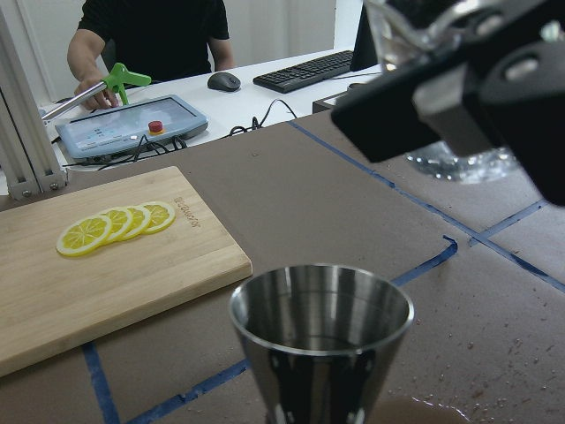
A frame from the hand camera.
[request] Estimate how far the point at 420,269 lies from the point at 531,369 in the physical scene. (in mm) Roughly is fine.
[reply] 128
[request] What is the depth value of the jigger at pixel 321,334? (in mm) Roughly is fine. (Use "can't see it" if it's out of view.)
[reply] 149
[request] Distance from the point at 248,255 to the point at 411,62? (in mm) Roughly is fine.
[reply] 341
